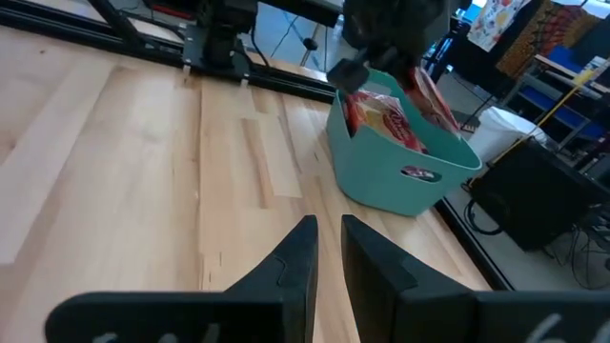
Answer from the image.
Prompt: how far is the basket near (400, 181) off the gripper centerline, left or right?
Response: 11.9 cm to the right.

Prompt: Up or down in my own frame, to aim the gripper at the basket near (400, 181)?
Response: Down.

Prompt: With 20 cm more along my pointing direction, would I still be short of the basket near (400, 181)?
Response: Yes.

